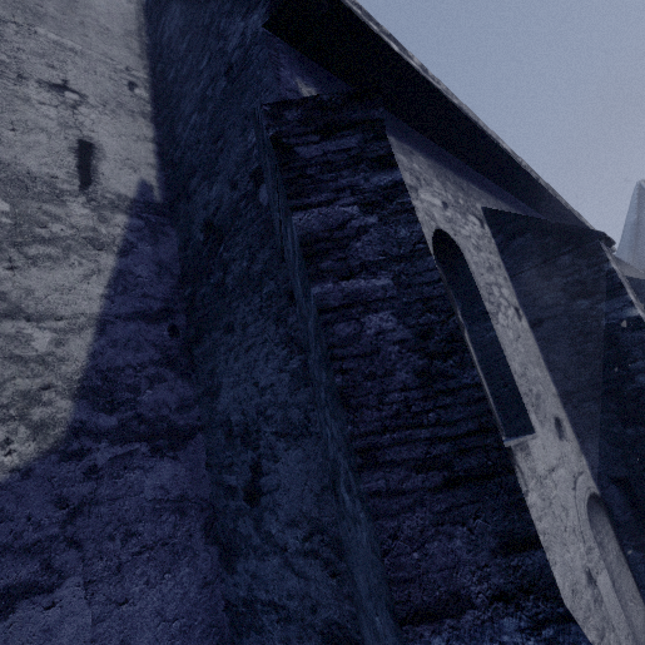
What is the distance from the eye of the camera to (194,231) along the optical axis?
16.0 ft

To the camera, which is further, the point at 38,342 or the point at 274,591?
the point at 38,342

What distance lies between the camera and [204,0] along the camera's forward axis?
5039mm

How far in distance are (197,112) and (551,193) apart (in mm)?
7111

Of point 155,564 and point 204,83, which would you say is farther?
point 204,83

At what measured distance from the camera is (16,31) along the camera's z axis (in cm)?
489

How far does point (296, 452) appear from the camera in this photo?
3.31 metres

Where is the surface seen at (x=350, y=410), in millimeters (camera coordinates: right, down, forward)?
(115, 379, 1733)

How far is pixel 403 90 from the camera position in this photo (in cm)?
511

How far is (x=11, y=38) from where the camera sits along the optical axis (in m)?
4.81

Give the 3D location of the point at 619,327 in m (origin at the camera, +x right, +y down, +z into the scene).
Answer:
(3.77, 0.07, 5.32)

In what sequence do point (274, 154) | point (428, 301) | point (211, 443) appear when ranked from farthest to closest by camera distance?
1. point (211, 443)
2. point (274, 154)
3. point (428, 301)

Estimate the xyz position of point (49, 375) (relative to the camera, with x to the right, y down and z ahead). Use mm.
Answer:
(-2597, 501, 3669)

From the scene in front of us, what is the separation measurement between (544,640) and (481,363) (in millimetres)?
4010

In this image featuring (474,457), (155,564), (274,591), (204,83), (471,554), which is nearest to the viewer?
(471,554)

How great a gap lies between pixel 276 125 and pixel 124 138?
4257 mm

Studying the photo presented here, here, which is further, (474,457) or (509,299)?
(509,299)

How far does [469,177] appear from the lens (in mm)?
6852

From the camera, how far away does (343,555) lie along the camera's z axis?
2.85 meters

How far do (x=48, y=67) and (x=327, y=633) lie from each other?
22.7 feet

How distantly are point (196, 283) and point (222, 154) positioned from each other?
151cm

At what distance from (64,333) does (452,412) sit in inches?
151

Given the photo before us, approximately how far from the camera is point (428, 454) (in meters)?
1.68
